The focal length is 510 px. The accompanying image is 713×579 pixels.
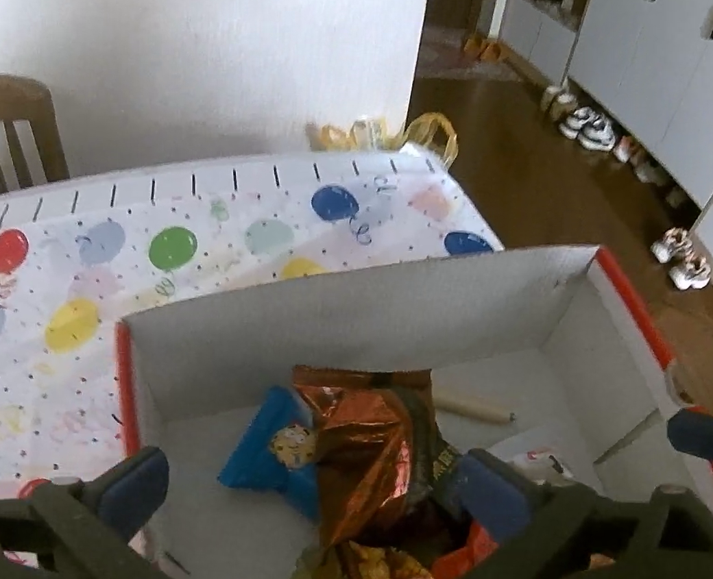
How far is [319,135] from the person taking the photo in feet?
3.881

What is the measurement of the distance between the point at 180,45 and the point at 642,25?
5.613 ft

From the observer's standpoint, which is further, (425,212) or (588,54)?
(588,54)

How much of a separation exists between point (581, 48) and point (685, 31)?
61.9 cm

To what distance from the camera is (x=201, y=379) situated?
265 millimetres

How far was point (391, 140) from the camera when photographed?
121.6 centimetres

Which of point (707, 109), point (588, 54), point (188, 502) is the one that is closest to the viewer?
point (188, 502)

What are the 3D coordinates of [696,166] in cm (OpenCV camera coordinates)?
(124.4, -47.5, 152.7)

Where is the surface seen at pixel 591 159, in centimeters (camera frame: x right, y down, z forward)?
(100.2, -56.8, 197.4)

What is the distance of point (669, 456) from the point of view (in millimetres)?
232

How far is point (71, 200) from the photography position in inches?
16.03

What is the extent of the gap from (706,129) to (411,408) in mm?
1839

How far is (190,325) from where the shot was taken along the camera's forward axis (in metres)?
0.231

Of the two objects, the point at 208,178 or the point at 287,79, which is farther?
the point at 287,79

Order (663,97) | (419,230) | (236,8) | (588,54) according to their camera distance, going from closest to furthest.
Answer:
(419,230) → (236,8) → (663,97) → (588,54)

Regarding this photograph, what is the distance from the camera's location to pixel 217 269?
37.1 centimetres

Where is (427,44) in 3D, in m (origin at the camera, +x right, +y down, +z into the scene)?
(0.386, -1.288, 2.456)

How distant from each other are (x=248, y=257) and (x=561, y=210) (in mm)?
1570

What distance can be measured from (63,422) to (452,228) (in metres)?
0.334

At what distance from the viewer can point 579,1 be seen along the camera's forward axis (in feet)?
6.322

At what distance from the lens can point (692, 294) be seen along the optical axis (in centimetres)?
149.1

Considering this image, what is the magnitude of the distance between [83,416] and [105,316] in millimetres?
80

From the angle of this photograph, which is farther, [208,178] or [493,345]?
[208,178]
